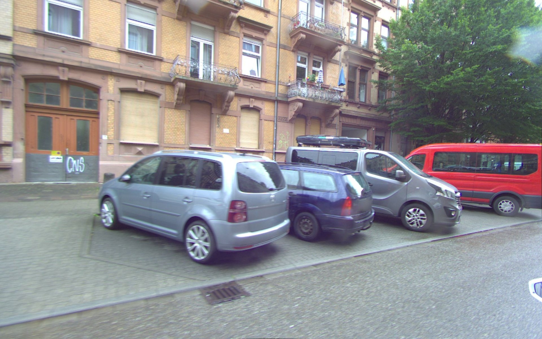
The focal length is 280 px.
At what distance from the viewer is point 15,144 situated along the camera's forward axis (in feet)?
33.6

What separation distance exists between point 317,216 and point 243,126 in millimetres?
10552

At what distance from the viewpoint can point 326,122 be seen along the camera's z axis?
17.6 metres

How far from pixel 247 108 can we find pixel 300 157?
7.47m

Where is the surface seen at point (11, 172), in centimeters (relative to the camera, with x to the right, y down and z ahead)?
(-952, 4, 1012)

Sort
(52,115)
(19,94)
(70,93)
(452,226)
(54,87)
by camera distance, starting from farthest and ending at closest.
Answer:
(70,93)
(54,87)
(52,115)
(19,94)
(452,226)

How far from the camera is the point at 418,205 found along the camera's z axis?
6.84m

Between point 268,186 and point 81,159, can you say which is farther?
point 81,159

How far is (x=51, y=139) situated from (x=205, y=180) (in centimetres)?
1034

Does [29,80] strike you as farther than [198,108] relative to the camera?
No

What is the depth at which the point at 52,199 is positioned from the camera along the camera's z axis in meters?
7.74

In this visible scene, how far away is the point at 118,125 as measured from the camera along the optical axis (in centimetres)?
1208

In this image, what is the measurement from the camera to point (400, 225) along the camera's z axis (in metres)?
7.16

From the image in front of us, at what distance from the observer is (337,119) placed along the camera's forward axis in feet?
60.3

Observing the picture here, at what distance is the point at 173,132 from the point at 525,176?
45.6 feet

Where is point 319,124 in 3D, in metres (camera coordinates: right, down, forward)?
(2.93, -2.87, 17.50)

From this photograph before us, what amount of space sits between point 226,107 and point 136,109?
13.5ft

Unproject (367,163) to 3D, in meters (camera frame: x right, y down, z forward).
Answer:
(2.56, -0.20, 7.53)

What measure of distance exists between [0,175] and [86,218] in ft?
22.8

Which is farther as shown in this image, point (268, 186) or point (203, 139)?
point (203, 139)

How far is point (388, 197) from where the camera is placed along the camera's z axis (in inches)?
282

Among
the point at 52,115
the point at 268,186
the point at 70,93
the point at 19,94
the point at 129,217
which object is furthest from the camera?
the point at 70,93

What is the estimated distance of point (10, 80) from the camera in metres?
10.1
